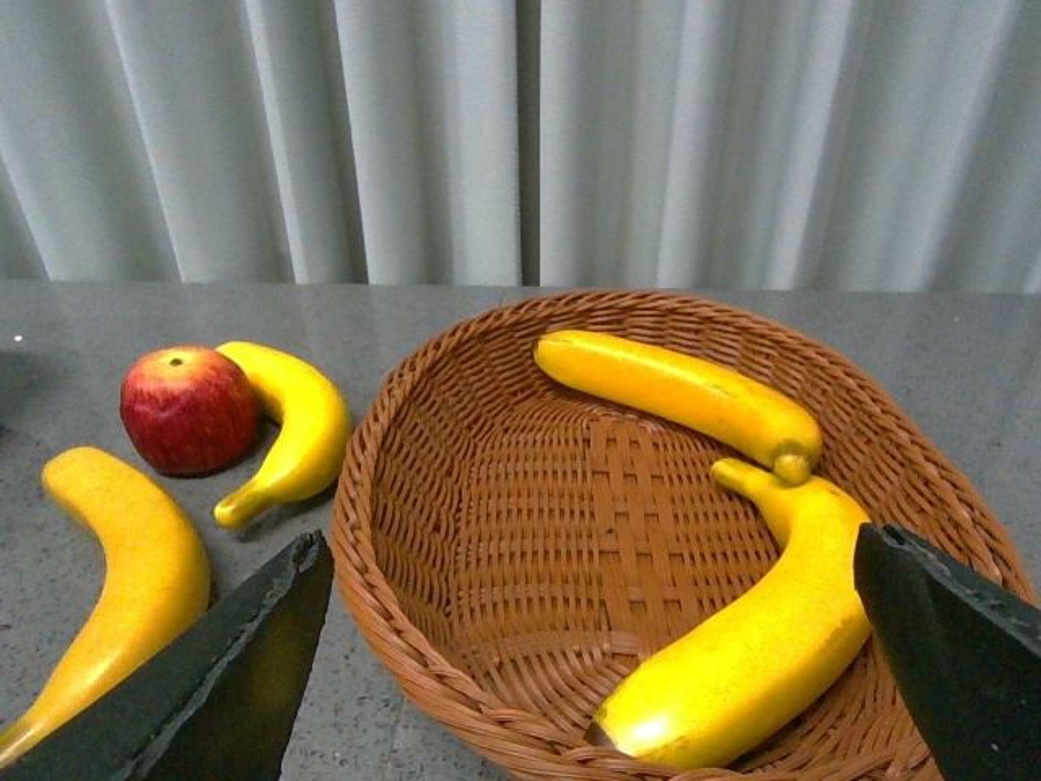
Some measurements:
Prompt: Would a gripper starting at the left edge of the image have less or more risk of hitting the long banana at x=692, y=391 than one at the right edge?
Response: less

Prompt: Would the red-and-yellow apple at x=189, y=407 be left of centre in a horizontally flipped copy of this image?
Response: no

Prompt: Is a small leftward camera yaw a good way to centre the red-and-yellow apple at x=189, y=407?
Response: yes

